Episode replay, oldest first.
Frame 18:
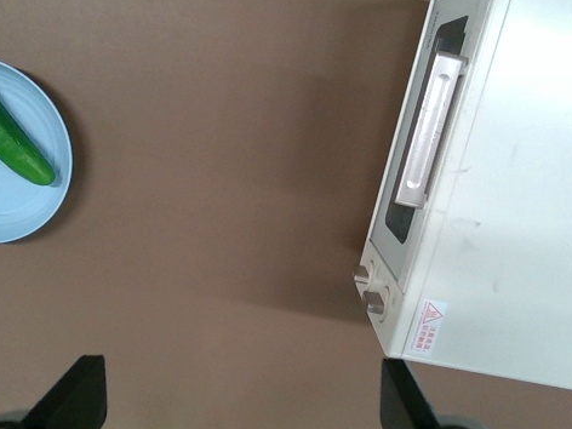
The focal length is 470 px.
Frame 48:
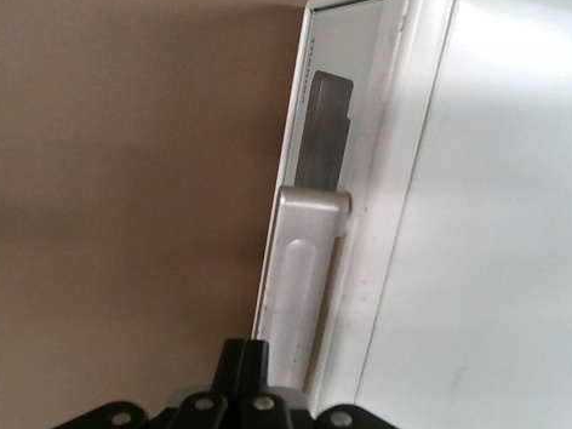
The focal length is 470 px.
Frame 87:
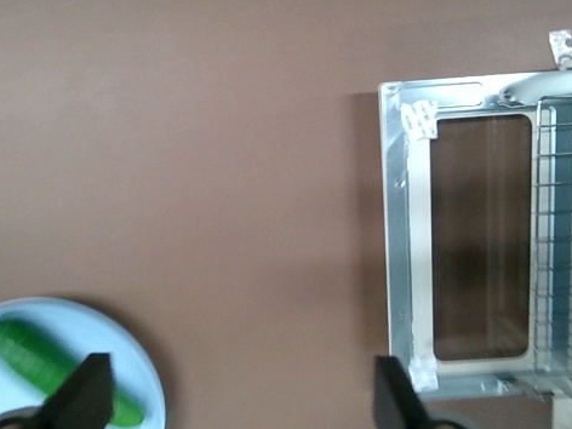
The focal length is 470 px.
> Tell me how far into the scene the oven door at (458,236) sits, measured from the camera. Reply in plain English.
Along the camera's viewing axis, the oven door at (458,236) is 45.7 centimetres out.
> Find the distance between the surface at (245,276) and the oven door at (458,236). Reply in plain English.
A string stretched from the surface at (245,276) to the oven door at (458,236) would measure 21.2 centimetres.
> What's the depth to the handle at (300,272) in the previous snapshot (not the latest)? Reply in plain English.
The distance between the lens and the handle at (300,272) in the previous snapshot (not the latest) is 18.3 centimetres.
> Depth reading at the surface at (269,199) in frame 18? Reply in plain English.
The z-distance from the camera to the surface at (269,199) in frame 18 is 60.6 centimetres.
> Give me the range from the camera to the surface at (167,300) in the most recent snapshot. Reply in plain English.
The estimated depth of the surface at (167,300) in the most recent snapshot from the camera is 45.7 centimetres.
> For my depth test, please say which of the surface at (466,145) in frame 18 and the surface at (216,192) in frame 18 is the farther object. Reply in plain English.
Checking the surface at (466,145) in frame 18 against the surface at (216,192) in frame 18, the farther from the camera turns out to be the surface at (216,192) in frame 18.
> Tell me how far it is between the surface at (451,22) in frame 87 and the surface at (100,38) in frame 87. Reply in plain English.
Between the surface at (451,22) in frame 87 and the surface at (100,38) in frame 87, the distance is 31.9 centimetres.
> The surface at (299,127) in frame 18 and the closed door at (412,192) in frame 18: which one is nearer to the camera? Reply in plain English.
Of the closed door at (412,192) in frame 18 and the surface at (299,127) in frame 18, the one nearer the lens is the closed door at (412,192) in frame 18.
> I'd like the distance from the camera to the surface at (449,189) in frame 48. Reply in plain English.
The range from the camera to the surface at (449,189) in frame 48 is 15.9 centimetres.
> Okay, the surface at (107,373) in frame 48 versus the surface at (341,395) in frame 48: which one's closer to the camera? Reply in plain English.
Weighing the surface at (107,373) in frame 48 against the surface at (341,395) in frame 48 for camera distance, the nearer is the surface at (341,395) in frame 48.
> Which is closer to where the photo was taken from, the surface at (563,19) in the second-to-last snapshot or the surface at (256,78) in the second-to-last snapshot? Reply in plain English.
For the surface at (563,19) in the second-to-last snapshot versus the surface at (256,78) in the second-to-last snapshot, closer to the camera is the surface at (563,19) in the second-to-last snapshot.
